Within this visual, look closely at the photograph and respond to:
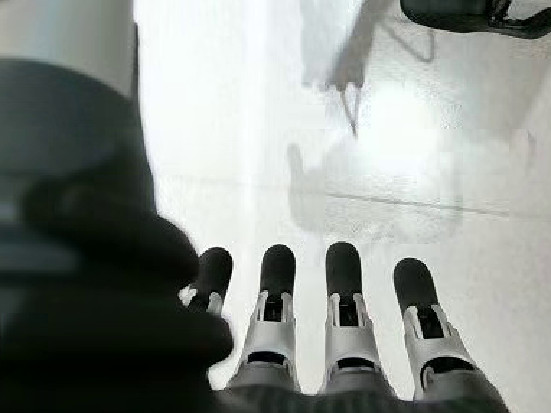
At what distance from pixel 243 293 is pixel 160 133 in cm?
27.2

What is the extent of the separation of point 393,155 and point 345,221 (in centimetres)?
12.3

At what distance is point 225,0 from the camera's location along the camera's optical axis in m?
0.604

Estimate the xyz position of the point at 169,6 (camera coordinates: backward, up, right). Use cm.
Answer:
(-61.5, 27.6, -14.5)

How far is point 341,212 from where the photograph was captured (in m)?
0.678

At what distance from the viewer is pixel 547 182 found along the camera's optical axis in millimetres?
617

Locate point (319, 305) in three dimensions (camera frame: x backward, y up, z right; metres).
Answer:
(-0.731, -0.156, 0.071)

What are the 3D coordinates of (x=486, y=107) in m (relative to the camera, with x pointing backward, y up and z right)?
(-0.597, 0.134, 0.287)

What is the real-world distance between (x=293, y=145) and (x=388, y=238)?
0.664ft

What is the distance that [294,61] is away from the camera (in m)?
0.619

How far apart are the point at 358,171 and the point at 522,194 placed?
9.00 inches

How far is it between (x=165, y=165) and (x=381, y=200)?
32.4 cm

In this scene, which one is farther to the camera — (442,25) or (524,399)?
(524,399)

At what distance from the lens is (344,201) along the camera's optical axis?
67.2 centimetres

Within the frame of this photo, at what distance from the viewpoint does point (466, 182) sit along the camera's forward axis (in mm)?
635

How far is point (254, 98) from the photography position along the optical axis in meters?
0.640

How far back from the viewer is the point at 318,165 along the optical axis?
66.0 cm

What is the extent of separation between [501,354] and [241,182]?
0.477 meters

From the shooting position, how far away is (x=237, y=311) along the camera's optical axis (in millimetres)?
717
